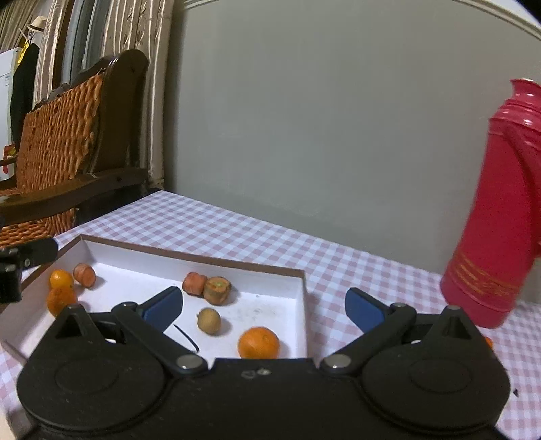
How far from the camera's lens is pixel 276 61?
1.420 feet

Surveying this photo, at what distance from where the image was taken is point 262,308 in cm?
29.1

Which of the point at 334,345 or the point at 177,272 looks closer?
the point at 334,345

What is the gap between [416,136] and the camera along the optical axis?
360 mm

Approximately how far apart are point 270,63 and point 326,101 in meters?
0.148

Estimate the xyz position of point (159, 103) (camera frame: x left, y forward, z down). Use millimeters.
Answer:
(277, 565, -334)

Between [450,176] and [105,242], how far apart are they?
0.569m

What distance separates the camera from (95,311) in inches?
9.43

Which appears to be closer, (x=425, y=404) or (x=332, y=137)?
(x=425, y=404)

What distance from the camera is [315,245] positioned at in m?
0.446

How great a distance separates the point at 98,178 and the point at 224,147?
309mm

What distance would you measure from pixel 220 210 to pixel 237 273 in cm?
27.6

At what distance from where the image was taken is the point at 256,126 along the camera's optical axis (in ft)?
1.664

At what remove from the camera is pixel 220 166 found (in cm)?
58.9

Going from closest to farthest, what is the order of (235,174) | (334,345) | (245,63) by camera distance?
(334,345) → (245,63) → (235,174)

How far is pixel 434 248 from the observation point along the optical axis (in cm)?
40.2

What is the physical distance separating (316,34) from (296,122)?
19.4 cm

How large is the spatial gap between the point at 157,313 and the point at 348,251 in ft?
1.282

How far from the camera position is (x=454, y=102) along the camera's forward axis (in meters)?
0.300

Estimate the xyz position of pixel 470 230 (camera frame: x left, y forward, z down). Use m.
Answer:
(-0.308, 0.284, 0.002)

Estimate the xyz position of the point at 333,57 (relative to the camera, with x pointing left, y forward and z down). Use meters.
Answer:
(-0.129, 0.379, -0.321)

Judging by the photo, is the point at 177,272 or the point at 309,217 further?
the point at 309,217

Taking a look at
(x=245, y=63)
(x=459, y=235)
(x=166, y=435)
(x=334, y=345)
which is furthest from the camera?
(x=245, y=63)
